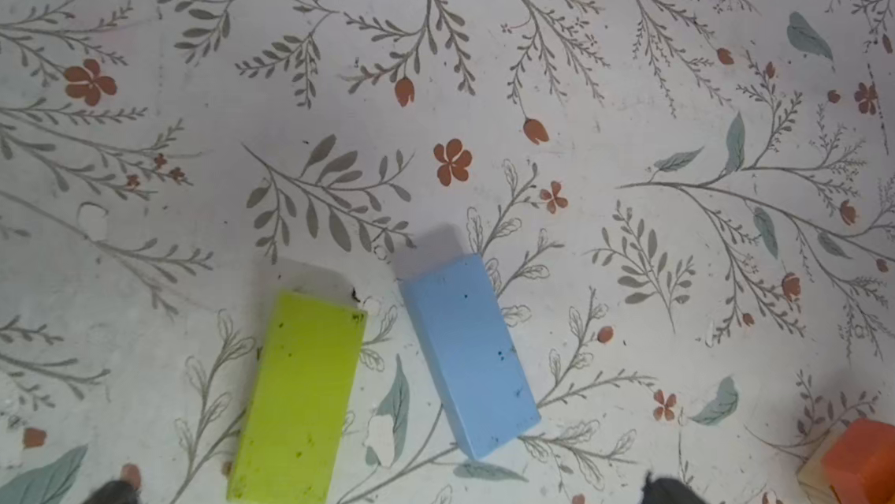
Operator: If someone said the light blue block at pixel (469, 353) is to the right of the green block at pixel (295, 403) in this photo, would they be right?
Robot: yes
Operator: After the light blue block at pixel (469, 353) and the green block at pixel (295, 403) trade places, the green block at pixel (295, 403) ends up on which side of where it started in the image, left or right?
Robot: right
